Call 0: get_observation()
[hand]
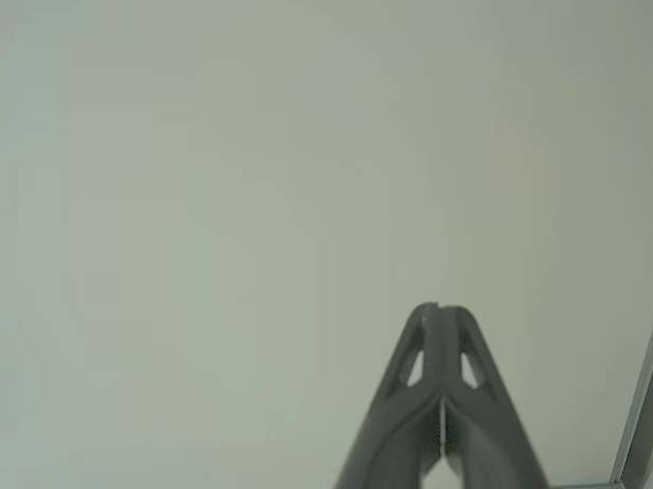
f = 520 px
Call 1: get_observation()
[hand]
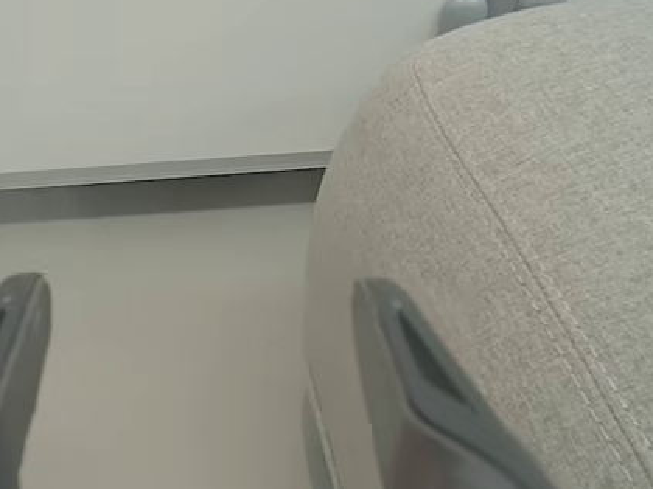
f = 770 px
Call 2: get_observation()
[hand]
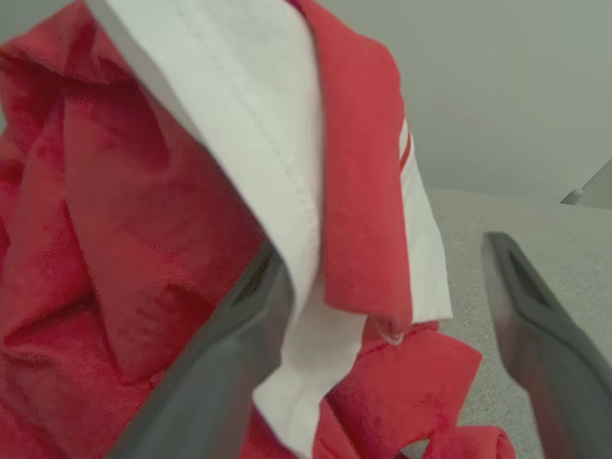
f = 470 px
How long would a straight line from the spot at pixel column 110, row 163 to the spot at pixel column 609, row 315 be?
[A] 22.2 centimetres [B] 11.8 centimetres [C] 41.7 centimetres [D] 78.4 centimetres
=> C
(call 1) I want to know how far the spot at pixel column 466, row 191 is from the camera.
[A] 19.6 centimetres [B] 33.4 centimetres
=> B
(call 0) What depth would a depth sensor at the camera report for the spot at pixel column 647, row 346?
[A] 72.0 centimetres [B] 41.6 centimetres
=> A
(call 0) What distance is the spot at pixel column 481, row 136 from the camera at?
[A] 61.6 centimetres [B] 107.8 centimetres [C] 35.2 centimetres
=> A
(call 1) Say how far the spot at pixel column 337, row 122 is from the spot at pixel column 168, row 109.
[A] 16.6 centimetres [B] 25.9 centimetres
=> A
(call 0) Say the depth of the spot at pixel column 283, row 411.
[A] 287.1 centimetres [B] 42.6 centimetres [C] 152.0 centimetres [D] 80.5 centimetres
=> D
